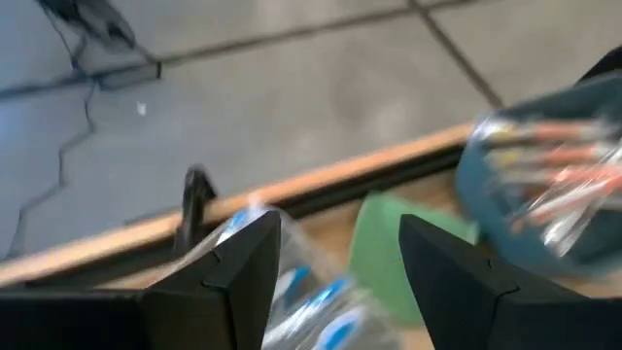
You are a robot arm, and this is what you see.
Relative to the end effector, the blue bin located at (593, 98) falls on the right.
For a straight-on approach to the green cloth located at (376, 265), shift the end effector 0.04 meters to the right and 0.11 meters down.
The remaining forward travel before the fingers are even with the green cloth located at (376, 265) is 0.13 meters.
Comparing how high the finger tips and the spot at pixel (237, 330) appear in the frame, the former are higher.
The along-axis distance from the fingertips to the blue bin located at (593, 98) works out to 0.22 meters.
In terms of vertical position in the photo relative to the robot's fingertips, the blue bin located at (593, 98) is further up.
